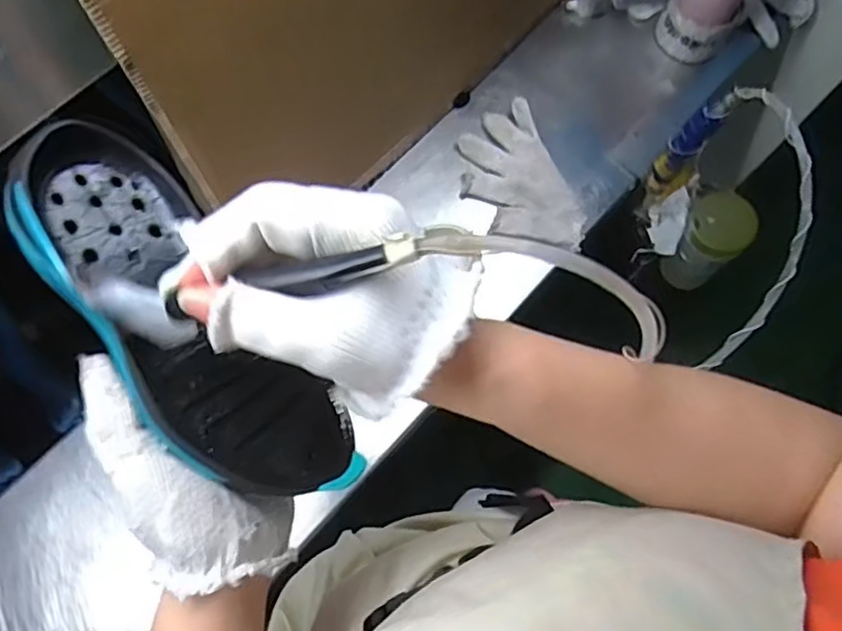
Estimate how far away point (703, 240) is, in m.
0.780
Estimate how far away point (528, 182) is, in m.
0.700
